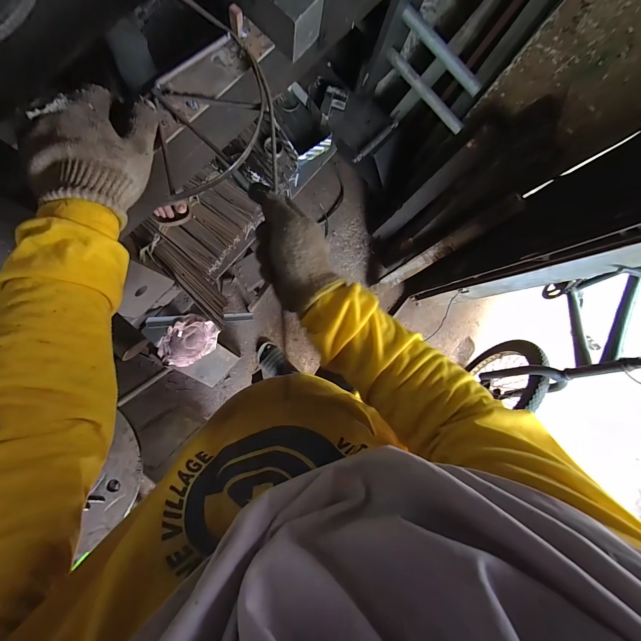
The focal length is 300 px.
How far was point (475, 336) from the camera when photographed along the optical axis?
148.1 cm

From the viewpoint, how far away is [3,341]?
0.712 ft

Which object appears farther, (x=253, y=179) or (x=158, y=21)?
(x=158, y=21)

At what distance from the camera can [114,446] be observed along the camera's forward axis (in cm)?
41.4

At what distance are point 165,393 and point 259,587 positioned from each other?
1133 millimetres

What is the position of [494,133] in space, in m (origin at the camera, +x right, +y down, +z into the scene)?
(0.473, -0.507, 0.812)

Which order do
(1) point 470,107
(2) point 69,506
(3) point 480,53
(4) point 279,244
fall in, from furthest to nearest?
(1) point 470,107, (3) point 480,53, (4) point 279,244, (2) point 69,506

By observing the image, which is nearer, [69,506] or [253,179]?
[69,506]

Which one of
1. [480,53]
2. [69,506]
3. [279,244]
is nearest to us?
[69,506]

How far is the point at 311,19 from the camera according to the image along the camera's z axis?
33.0 centimetres

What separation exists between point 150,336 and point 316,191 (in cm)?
87.9

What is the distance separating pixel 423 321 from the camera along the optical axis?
55.79 inches

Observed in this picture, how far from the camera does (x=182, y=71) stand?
325mm

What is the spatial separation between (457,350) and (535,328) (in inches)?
13.00

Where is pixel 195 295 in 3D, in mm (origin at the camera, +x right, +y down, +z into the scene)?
(-353, -72, 842)

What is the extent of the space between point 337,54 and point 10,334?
43.96 inches

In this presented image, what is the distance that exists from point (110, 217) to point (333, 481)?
0.297 meters

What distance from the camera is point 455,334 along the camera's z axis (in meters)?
1.429

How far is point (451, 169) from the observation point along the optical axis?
92.9 centimetres

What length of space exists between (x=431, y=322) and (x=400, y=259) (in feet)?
1.206

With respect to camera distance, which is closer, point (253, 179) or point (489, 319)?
point (253, 179)

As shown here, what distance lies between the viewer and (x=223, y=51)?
0.338 meters

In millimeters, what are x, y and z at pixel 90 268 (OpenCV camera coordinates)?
(-200, -45, 260)
